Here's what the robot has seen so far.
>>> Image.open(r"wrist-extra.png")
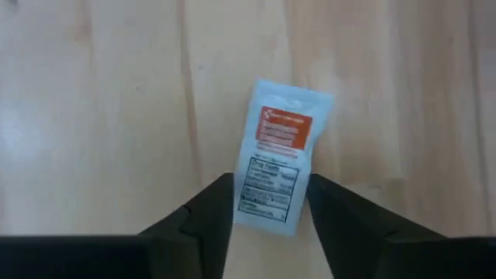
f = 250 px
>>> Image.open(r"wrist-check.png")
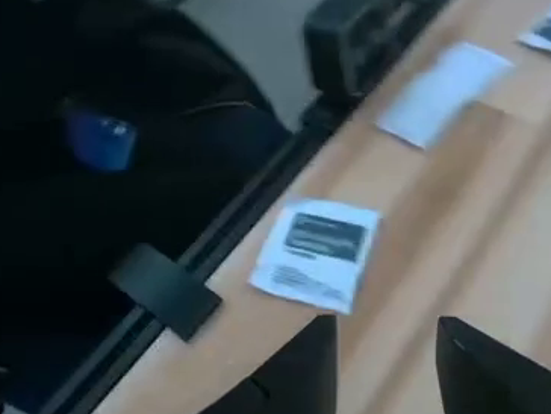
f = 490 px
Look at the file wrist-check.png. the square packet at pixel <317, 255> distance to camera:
24.1 cm
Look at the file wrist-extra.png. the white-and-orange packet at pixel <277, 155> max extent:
6.1 cm
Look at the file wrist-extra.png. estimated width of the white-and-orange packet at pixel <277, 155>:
3.0 cm
